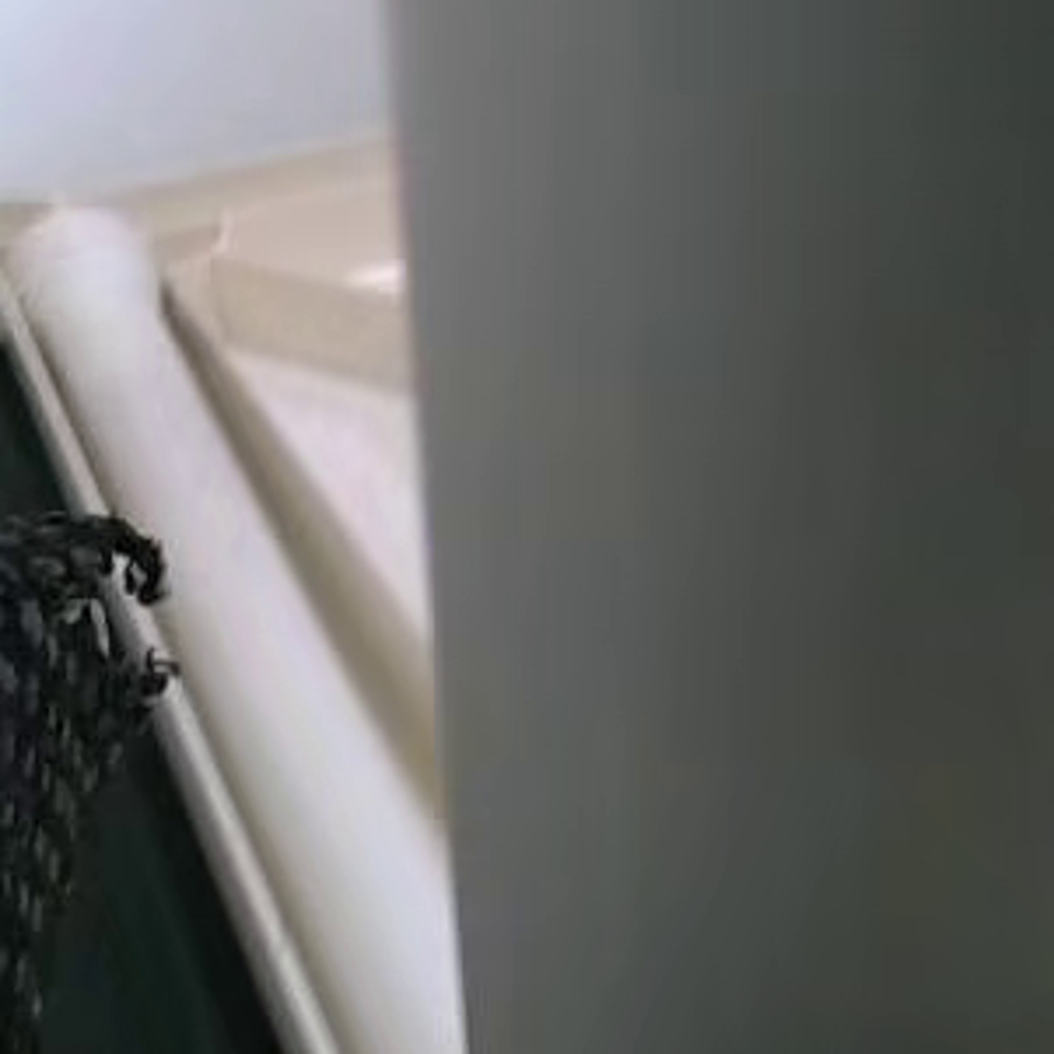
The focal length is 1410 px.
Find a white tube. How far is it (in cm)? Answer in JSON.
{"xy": [148, 463], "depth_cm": 31.6}
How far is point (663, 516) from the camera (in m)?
0.063
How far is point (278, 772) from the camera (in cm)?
22.2
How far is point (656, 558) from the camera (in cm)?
6.5
